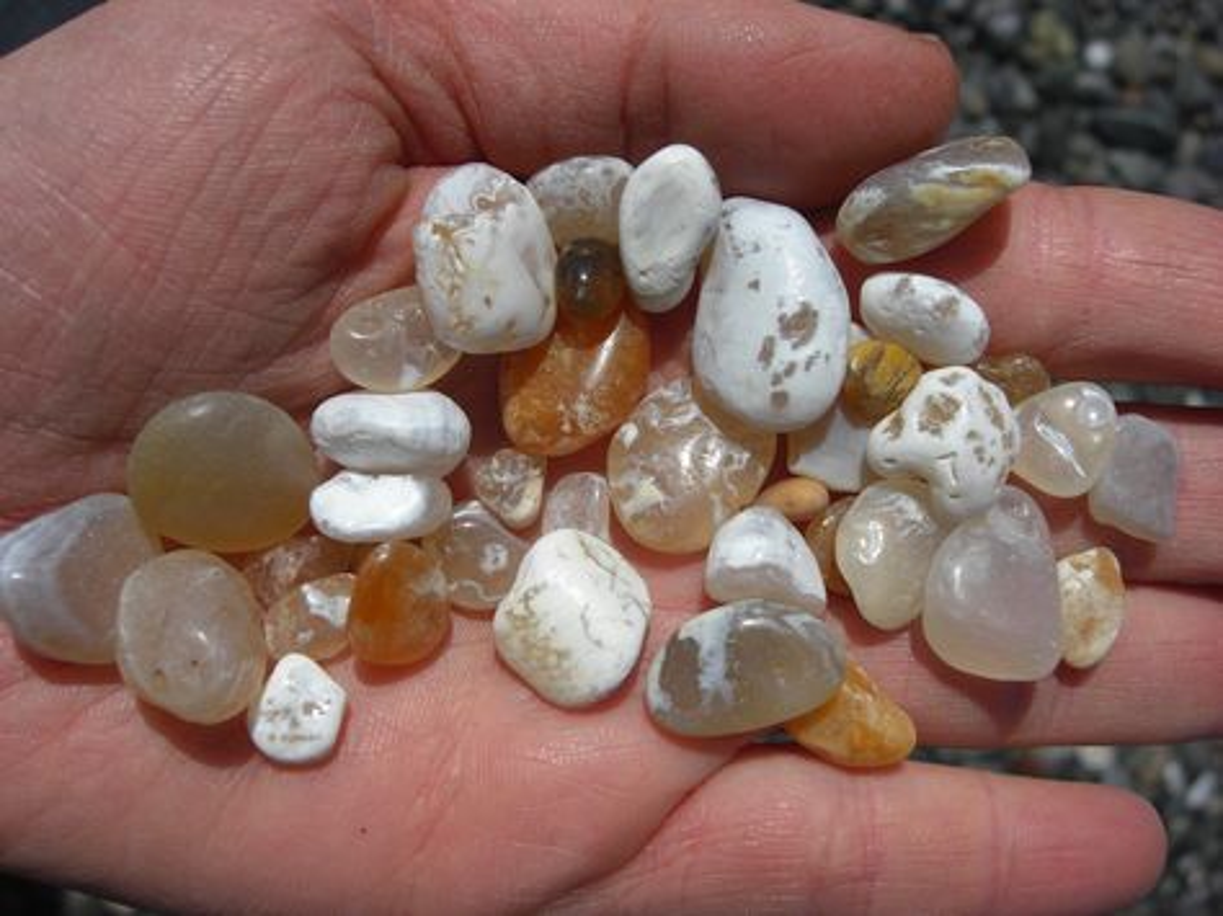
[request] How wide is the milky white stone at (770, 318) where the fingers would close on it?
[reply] 0.6 inches
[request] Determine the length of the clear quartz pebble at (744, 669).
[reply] 0.8 inches
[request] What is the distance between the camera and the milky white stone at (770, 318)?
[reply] 9.2 inches
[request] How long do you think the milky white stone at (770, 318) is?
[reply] 1.0 inches
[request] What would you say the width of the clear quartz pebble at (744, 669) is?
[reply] 0.5 inches
